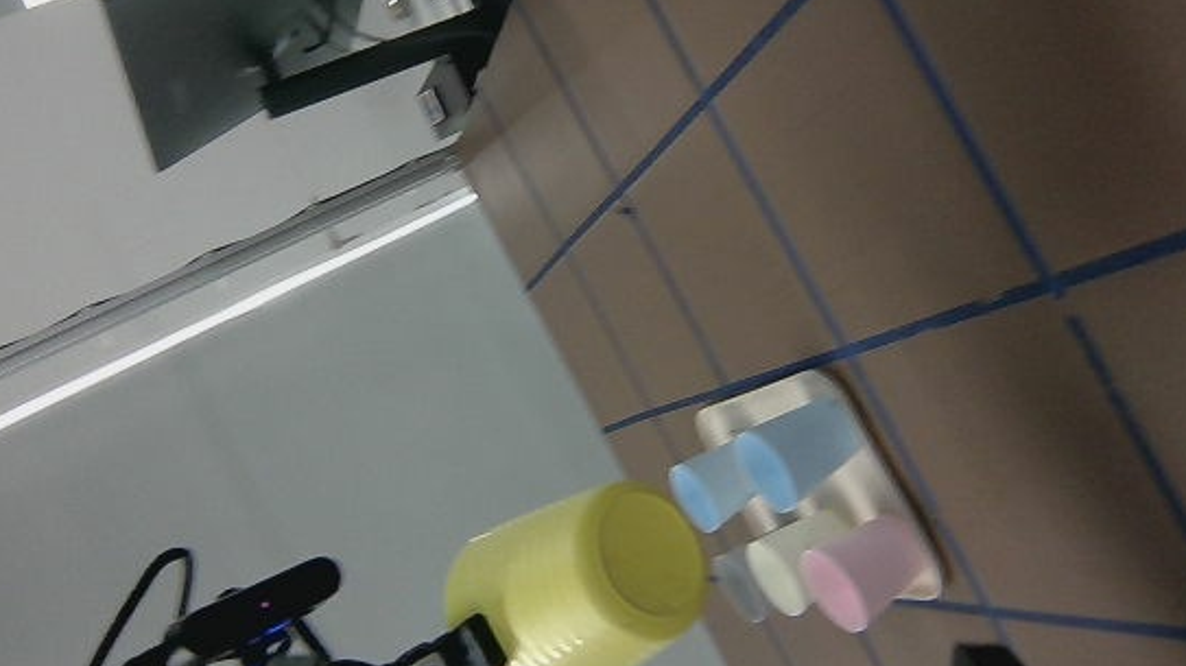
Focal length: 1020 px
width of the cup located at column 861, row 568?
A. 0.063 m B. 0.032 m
A
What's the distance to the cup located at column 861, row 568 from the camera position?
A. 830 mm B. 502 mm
A
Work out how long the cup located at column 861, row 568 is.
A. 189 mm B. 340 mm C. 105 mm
C
